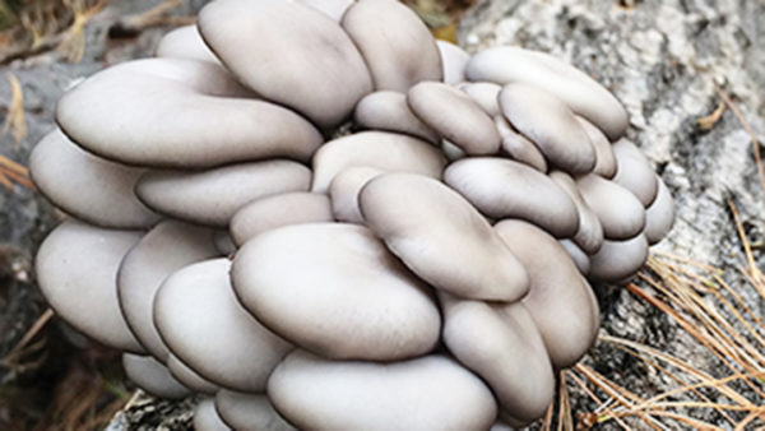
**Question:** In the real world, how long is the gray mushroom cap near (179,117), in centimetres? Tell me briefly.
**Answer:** About 8.0 cm.

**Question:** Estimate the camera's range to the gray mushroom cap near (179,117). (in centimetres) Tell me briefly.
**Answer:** The camera is 30.3 cm from the gray mushroom cap near (179,117).

